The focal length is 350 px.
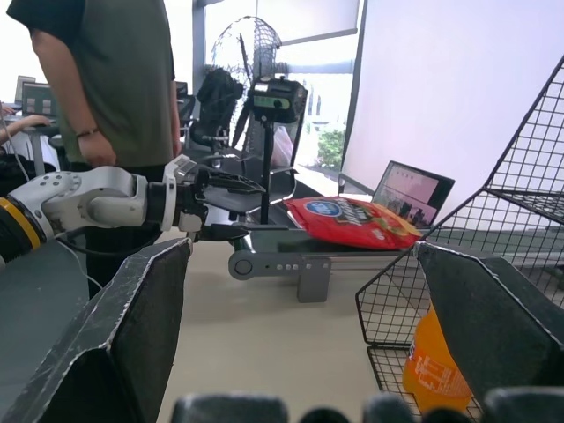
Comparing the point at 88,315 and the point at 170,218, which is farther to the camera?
the point at 170,218

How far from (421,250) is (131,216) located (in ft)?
1.151

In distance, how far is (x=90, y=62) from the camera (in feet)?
2.911

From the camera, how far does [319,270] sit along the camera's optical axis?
1.551 ft

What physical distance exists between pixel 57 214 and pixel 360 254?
14.84 inches

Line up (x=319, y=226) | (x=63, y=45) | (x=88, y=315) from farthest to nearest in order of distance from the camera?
(x=63, y=45) → (x=319, y=226) → (x=88, y=315)

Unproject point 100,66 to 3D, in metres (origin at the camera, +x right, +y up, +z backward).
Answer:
(-0.461, 0.380, -0.896)

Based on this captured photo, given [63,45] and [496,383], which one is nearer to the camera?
[496,383]

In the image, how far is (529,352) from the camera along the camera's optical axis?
0.062 m

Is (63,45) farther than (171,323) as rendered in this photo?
Yes

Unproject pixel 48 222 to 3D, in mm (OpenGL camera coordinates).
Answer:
(-239, -11, -359)

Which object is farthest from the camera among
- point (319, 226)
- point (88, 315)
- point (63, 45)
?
point (63, 45)

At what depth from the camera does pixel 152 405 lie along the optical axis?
0.069 meters

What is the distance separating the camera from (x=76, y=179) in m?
0.379

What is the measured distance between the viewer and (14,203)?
13.29 inches

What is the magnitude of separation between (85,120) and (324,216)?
741mm

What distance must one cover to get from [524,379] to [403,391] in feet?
1.079

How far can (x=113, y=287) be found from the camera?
6.8 cm

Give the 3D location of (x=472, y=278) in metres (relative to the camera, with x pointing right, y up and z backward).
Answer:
(0.044, -0.015, -0.077)

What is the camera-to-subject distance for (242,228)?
0.510 m

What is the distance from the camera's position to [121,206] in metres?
0.380

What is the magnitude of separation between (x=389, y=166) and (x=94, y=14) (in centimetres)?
96.2

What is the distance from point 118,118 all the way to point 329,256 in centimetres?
75.0
